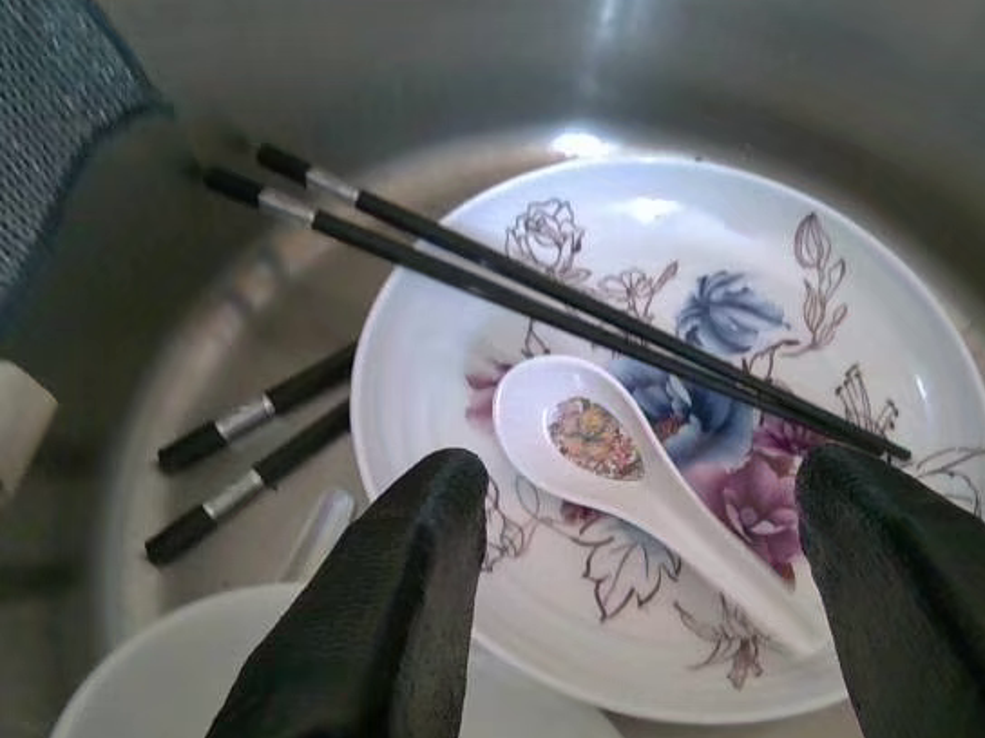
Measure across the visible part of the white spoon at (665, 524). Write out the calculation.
Actual size: about 11.2 cm
Opposite edges: (512, 371), (794, 652)
Apparent size = sqrt((794 - 512)^2 + (652 - 371)^2) = 398 px
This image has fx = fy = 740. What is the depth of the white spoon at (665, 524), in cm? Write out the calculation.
Distance = focal length * actual size / apparent size = 740 * 11.2 / 398 = 20.8 cm
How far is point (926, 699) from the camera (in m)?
0.070
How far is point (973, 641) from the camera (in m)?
0.064
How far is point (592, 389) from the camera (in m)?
0.222
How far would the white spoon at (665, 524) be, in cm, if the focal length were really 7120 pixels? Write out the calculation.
Distance = focal length * actual size / apparent size = 7120 * 11.2 / 398 = 200.4 cm
